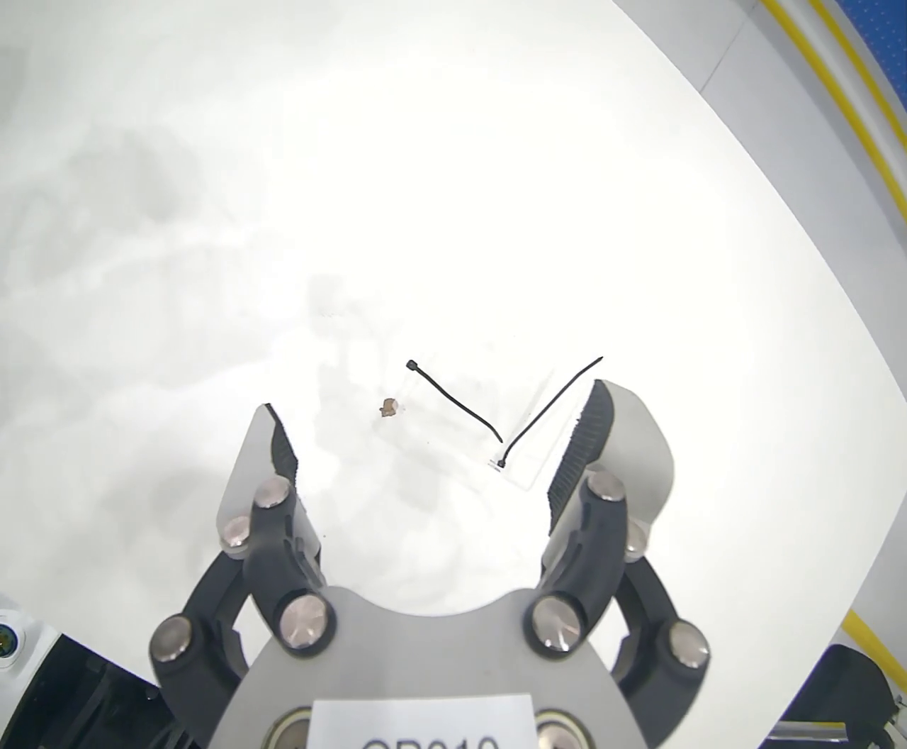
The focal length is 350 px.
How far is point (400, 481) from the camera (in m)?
0.231
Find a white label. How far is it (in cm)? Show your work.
Position in the image: (502, 721)
Edge pixels: (312, 721), (534, 721)
Apparent span = 534 − 312 = 222 px
True span ≈ 3.2 cm
Distance from the camera = focal length × true span ÷ apparent span = 350 × 3.2 ÷ 222 = 5.0 cm
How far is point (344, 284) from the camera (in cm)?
22.2
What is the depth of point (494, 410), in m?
0.244
